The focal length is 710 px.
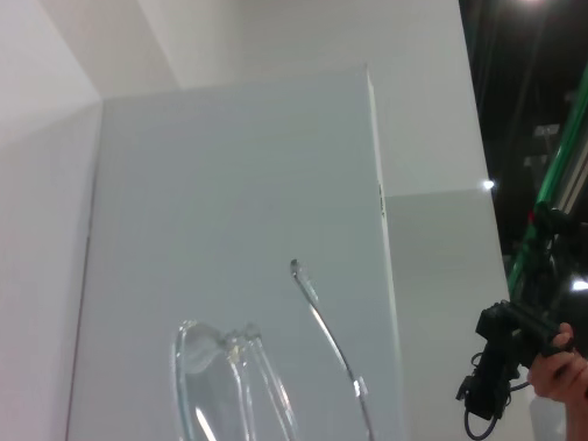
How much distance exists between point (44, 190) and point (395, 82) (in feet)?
5.811

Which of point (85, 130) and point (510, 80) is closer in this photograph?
point (85, 130)

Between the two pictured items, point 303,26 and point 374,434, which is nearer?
point 374,434

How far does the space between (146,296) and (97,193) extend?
0.547 ft

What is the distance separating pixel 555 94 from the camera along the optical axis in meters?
5.056

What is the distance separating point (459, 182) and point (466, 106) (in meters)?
0.290

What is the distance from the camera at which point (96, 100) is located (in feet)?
3.310

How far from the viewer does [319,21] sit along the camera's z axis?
2.577m

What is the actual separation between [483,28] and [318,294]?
4.108 meters

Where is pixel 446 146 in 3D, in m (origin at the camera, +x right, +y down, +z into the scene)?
(0.491, -0.240, 2.287)

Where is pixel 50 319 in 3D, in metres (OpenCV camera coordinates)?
(-0.274, 0.112, 0.807)

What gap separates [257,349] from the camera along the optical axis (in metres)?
0.834

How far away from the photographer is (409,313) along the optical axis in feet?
6.669

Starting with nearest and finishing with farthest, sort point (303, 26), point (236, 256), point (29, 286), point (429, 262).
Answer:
point (29, 286) → point (236, 256) → point (429, 262) → point (303, 26)

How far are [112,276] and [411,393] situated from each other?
4.017 ft

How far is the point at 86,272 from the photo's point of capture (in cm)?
89.9

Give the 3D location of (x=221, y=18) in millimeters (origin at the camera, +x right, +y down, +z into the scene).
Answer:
(-206, -581, 2075)

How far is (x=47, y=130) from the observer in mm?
852

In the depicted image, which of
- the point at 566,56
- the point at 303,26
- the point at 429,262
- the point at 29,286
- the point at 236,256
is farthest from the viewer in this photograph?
the point at 566,56

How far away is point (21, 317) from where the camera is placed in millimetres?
745

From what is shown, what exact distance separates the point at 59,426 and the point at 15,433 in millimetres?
95

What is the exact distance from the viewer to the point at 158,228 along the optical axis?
36.13 inches

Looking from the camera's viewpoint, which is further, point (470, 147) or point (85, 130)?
point (470, 147)
